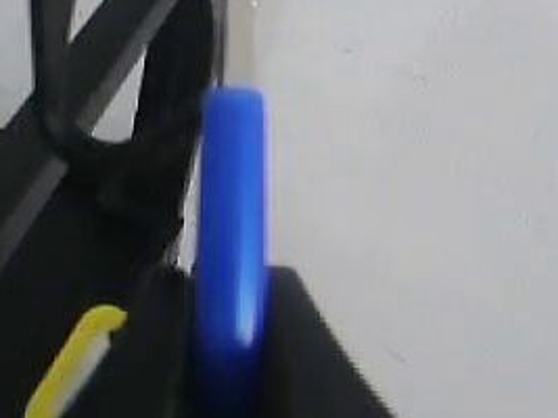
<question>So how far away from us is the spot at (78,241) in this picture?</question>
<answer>0.340 meters</answer>
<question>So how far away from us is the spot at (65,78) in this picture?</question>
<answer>0.153 meters</answer>
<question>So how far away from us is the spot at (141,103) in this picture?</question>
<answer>0.327 meters</answer>
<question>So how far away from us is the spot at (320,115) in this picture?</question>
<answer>0.363 meters</answer>
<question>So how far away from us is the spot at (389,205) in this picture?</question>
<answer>0.383 meters</answer>
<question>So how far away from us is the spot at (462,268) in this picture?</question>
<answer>0.395 meters</answer>
